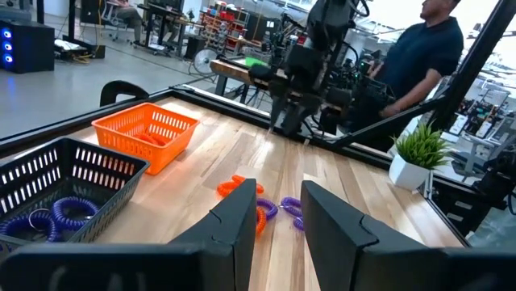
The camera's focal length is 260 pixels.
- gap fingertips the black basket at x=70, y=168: 337 millimetres
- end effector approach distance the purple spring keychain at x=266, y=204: 251 millimetres
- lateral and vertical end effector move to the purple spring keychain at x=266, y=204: 1 millimetre left / 163 millimetres down
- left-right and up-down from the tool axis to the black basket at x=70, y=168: 254 millimetres left, then 82 millimetres down
